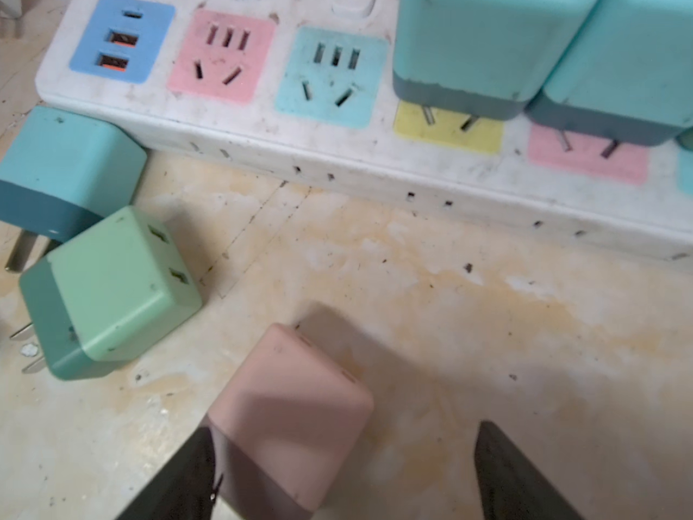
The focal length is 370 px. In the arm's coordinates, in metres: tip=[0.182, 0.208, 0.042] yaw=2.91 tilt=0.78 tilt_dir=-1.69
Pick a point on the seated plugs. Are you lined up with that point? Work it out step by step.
Seated plugs: pixel (604, 24)
Where the gripper would land, going straight down: (342, 447)
Offset right in the picture ≈ 0.063 m
Offset up in the picture ≈ 0.089 m
Picture right, in the arm's axes = (cos(yaw), sin(yaw)) = (cos(2.91), sin(2.91)) = (-0.973, 0.230)
Picture up, in the arm's axes = (-sin(yaw), cos(yaw)) = (-0.230, -0.973)
Move = offset right × picture right + offset up × picture up = 0.063 × (-0.973, 0.230) + 0.089 × (-0.230, -0.973) = (-0.082, -0.072) m
Goal = tip + move = (0.182, 0.208) + (-0.082, -0.072) = (0.100, 0.136) m
Length of the move = √((-0.082)² + (-0.072)²) = 0.109 m
Lined up (within 0.02 m)? 0.109 ≥ 0.02, so no
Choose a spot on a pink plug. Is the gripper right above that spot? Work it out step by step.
Pink plug: pixel (289, 432)
Where the gripper would land, going straight down: (342, 447)
Offset right in the picture ≈ -0.014 m
Offset up in the picture ≈ 0.004 m
Picture right, in the arm's axes = (cos(yaw), sin(yaw)) = (cos(2.91), sin(2.91)) = (-0.973, 0.230)
Picture up, in the arm's axes = (-sin(yaw), cos(yaw)) = (-0.230, -0.973)
Move = offset right × picture right + offset up × picture up = -0.014 × (-0.973, 0.230) + 0.004 × (-0.230, -0.973) = (0.013, -0.007) m
Goal = tip + move = (0.182, 0.208) + (0.013, -0.007) = (0.195, 0.201) m
Length of the move = √(0.013² + (-0.007)²) = 0.015 m
Lined up (within 0.02 m)? 0.015 < 0.02, so yes
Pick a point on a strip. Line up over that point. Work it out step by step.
Strip: pixel (322, 149)
Where the gripper would land, going straight down: (342, 447)
Offset right in the picture ≈ -0.007 m
Offset up in the picture ≈ 0.086 m
Picture right, in the arm's axes = (cos(yaw), sin(yaw)) = (cos(2.91), sin(2.91)) = (-0.973, 0.230)
Picture up, in the arm's axes = (-sin(yaw), cos(yaw)) = (-0.230, -0.973)
Move = offset right × picture right + offset up × picture up = -0.007 × (-0.973, 0.230) + 0.086 × (-0.230, -0.973) = (-0.013, -0.085) m
Goal = tip + move = (0.182, 0.208) + (-0.013, -0.085) = (0.169, 0.123) m
Length of the move = √((-0.013)² + (-0.085)²) = 0.086 m
Already lined up (within 0.02 m)? 0.086 ≥ 0.02, so no
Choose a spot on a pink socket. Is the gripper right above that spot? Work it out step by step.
Pink socket: pixel (221, 54)
Where the gripper would land, going straight down: (342, 447)
Offset right in the picture ≈ -0.045 m
Offset up in the picture ≈ 0.122 m
Picture right, in the arm's axes = (cos(yaw), sin(yaw)) = (cos(2.91), sin(2.91)) = (-0.973, 0.230)
Picture up, in the arm's axes = (-sin(yaw), cos(yaw)) = (-0.230, -0.973)
Move = offset right × picture right + offset up × picture up = -0.045 × (-0.973, 0.230) + 0.122 × (-0.230, -0.973) = (0.016, -0.129) m
Goal = tip + move = (0.182, 0.208) + (0.016, -0.129) = (0.198, 0.079) m
Length of the move = √(0.016² + (-0.129)²) = 0.130 m
Lined up (within 0.02 m)? 0.130 ≥ 0.02, so no
